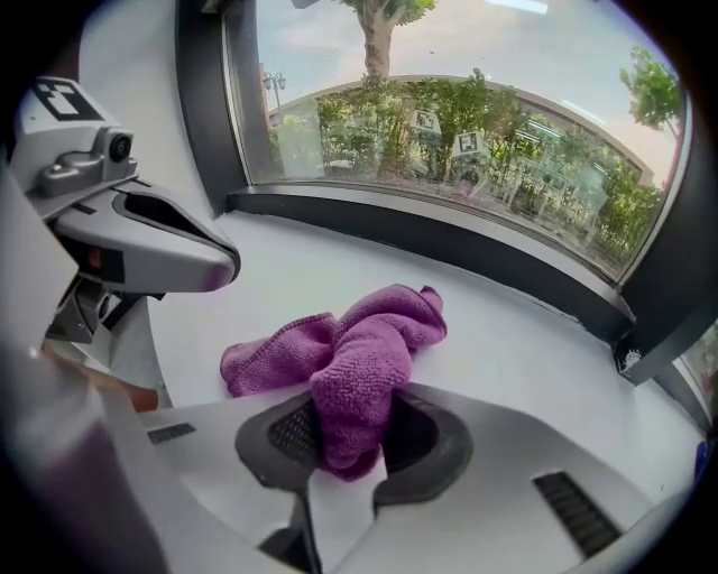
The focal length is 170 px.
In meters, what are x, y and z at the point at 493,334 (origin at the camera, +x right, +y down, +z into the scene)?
(0.124, 0.041, 0.132)

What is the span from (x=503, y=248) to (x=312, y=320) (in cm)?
19.9

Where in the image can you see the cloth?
(360, 364)

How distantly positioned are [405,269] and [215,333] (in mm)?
227

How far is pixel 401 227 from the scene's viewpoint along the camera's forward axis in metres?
0.199

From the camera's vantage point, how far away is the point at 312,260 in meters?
0.217

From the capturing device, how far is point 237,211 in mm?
401

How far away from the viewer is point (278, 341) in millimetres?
112

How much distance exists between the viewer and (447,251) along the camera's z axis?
0.185 metres

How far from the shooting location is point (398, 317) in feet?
0.365

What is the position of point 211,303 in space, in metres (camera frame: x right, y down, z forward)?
(-0.193, 0.017, 0.178)

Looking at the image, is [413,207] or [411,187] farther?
[411,187]

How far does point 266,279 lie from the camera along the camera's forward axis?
199 millimetres

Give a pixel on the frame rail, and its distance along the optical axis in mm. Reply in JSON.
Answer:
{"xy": [450, 241], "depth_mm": 176}

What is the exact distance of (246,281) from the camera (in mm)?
199

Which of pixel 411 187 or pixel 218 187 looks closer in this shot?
pixel 411 187

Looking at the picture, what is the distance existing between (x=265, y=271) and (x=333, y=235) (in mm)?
114

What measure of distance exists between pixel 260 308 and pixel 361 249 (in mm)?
145

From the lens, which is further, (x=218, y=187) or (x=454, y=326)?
(x=218, y=187)
